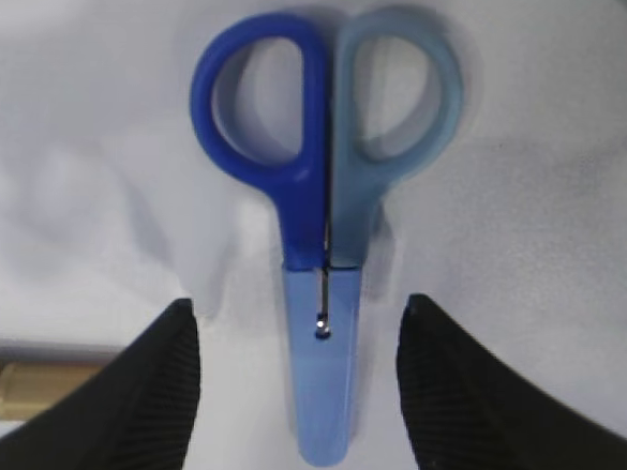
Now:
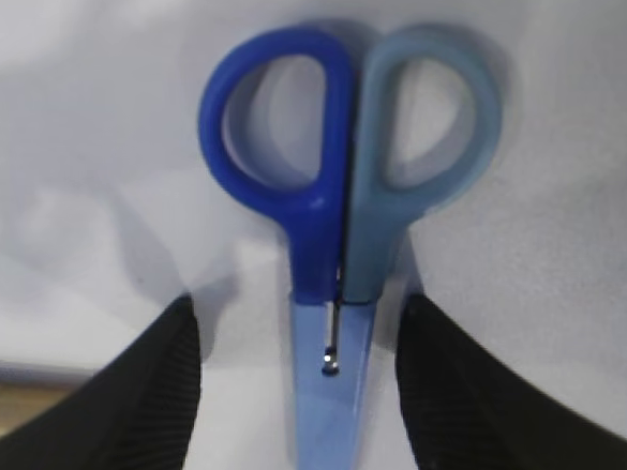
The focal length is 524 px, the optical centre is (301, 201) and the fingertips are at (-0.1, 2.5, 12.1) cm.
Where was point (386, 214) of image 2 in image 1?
[365, 183]
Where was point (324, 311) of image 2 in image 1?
[314, 277]
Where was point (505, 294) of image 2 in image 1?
[480, 257]
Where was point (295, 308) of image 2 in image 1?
[287, 277]
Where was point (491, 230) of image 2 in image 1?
[462, 195]
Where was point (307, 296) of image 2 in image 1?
[297, 262]
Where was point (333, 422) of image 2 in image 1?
[329, 385]
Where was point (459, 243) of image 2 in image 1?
[433, 209]
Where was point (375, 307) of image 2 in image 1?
[361, 273]
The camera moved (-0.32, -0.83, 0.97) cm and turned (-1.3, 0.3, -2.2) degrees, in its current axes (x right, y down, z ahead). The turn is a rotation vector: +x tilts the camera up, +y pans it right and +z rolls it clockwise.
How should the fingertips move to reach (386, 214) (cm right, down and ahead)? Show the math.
Same point in image 1: (365, 183)
Lens distortion: small
Corrected for the turn = (365, 183) rotated by (1.3, -0.3, 2.2) degrees = (363, 174)
Shift in y = 174 - 214 = -40 px
Pixels from centre = 174 - 201 = -27 px
Depth = (focal length * move down - pixels from centre * move ahead) / shift = (524 * (-0.83) - (-27) * 0.97) / (-40) = (-434.92 - (-26.19)) / (-40) = -408.73 / (-40) = 10.2 cm
Right of the camera = (x - centre x) * depth / focal length = (386 - 301) * 10.2 / 524 = 1.7 cm
Down from the camera = (y - centre y) * depth / focal length = (214 - 201) * 10.2 / 524 = 0.3 cm
From the fingertips = (right, down, depth) - fingertips = (1.7, 0.3, 10.2) - (-0.1, 2.5, 12.1) = (1.8, -2.2, -1.9) cm
Between the fingers? no
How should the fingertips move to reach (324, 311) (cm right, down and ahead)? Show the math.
Same point in image 1: (314, 277)
Lens distortion: small
Corrected for the turn = (314, 277) rotated by (1.3, -0.3, 2.2) degrees = (309, 265)
Shift in y = 265 - 311 = -46 px
Pixels from centre = 265 - 201 = 64 px
Depth = (focal length * move down - pixels from centre * move ahead) / shift = (524 * (-0.83) - 64 * 0.97) / (-46) = (-434.92 - 62.08) / (-46) = -497 / (-46) = 10.8 cm
Right of the camera = (x - centre x) * depth / focal length = (324 - 301) * 10.8 / 524 = 0.5 cm
Down from the camera = (y - centre y) * depth / focal length = (311 - 201) * 10.8 / 524 = 2.3 cm
From the fingertips = (right, down, depth) - fingertips = (0.5, 2.3, 10.8) - (-0.1, 2.5, 12.1) = (0.6, -0.2, -1.3) cm
Between the fingers? yes
